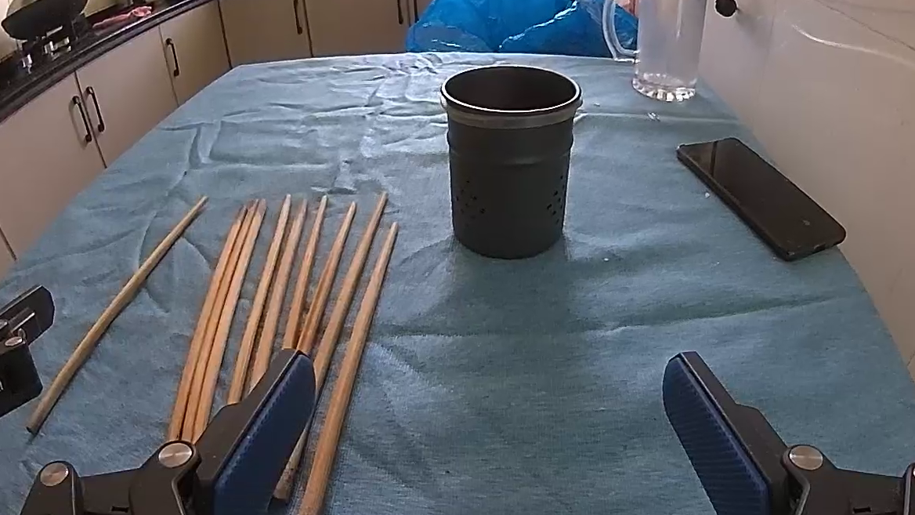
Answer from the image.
Prompt: With the blue plastic bag at (504, 1) as the reference, is the holder at (509, 166) down or up on screen?
A. up B. down
Response: B. down

Prompt: Within the camera frame, is the black phone situated up or down from the blue plastic bag at (504, 1)?
A. down B. up
Response: A. down

Prompt: Is the holder at (509, 166) under 130 mm wide?
A. No B. Yes
Response: B. Yes

Prompt: The holder at (509, 166) is fixed in place. Closer to the camera or farther from it: which way does the blue plastic bag at (504, 1) have to go to reach it?
A. closer B. farther
Response: A. closer

Prompt: If the robot picked up the blue plastic bag at (504, 1) and carried it to the black phone, would that object end up farther from the camera or closer to it than where it started?
A. farther B. closer
Response: B. closer

Prompt: Which way must the black phone move to reach the blue plastic bag at (504, 1), left or right?
A. left B. right
Response: A. left

Prompt: Pick the black phone as your reference: is the holder at (509, 166) to the left or to the right in the frame?
A. left B. right
Response: A. left

